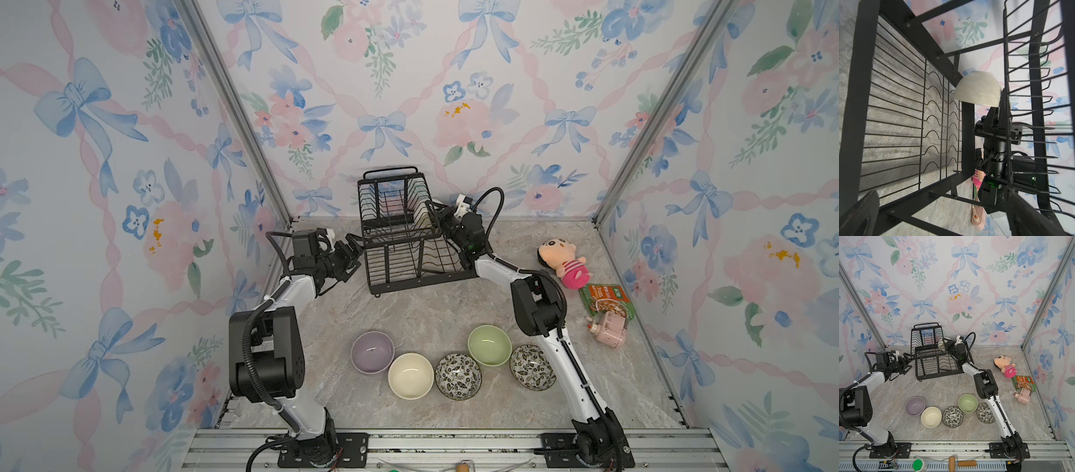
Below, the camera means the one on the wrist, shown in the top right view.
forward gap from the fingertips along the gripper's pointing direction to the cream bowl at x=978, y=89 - 20.9 cm
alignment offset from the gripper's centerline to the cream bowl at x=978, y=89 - Right by 7.5 cm, then up by 1.8 cm
